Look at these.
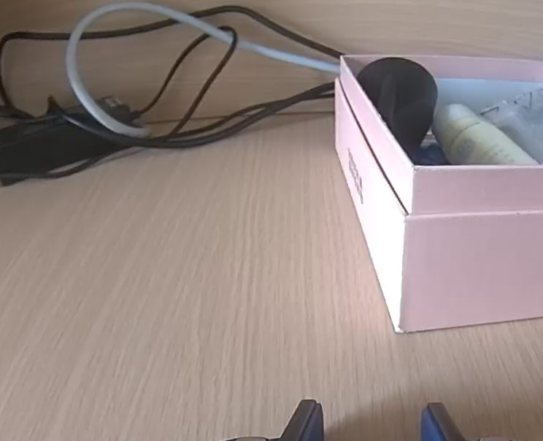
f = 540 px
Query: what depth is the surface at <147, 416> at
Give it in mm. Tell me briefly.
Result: Approximately 178 millimetres.
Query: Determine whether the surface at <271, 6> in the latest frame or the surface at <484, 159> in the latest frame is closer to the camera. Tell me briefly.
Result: Pretty sure it's the surface at <484, 159> in the latest frame.
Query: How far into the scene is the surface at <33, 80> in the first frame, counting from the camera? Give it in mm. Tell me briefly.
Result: About 451 millimetres.
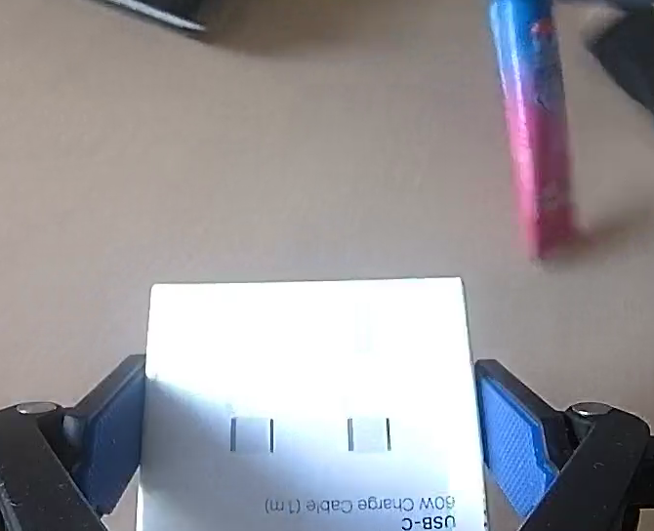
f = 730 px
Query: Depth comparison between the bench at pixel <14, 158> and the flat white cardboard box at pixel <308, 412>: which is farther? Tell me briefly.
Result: The bench, by depth.
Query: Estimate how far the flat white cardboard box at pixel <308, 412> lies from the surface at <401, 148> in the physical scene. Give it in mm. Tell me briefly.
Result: It comes to 199 millimetres.
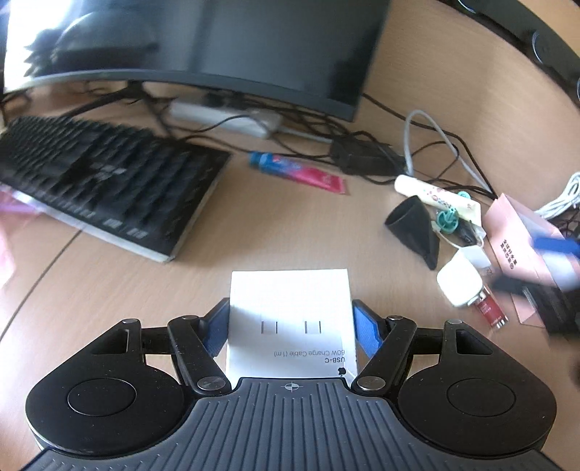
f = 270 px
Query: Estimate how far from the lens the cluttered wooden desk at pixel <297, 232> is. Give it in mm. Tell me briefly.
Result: Its depth is about 266 millimetres.
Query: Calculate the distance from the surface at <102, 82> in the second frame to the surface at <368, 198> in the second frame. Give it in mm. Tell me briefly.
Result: It comes to 116 millimetres.
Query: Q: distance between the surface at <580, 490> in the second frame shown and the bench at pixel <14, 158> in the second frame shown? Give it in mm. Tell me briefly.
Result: About 226 millimetres, straight-line.
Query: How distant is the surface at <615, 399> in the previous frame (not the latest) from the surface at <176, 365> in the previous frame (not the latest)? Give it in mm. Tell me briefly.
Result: 198 millimetres or so.
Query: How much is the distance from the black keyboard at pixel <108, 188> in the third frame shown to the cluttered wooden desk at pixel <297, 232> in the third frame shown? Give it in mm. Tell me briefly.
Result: My estimate is 187 millimetres.
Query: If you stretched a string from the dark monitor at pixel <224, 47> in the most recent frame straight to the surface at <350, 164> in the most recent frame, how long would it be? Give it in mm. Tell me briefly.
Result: Somewhere around 225 millimetres.
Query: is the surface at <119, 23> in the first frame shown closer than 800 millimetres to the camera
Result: yes
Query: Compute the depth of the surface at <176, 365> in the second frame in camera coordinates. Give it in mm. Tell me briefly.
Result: 128 millimetres or so.
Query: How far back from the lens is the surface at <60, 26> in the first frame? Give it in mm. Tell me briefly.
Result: Around 427 millimetres.
